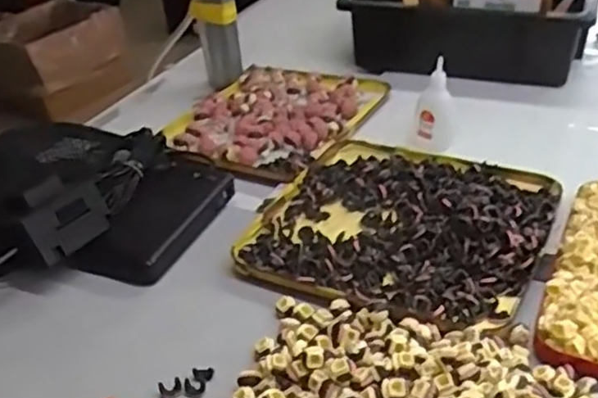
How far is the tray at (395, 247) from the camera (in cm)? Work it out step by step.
Edge pixels: (264, 208), (532, 276)
True span ~ 24.9 cm
Apparent span = sqrt((532 - 264)**2 + (276 - 208)**2) = 276 px
Focal length ~ 660 px
Depth = focal length * true span / apparent span = 660 * 24.9 / 276 = 59.5 cm
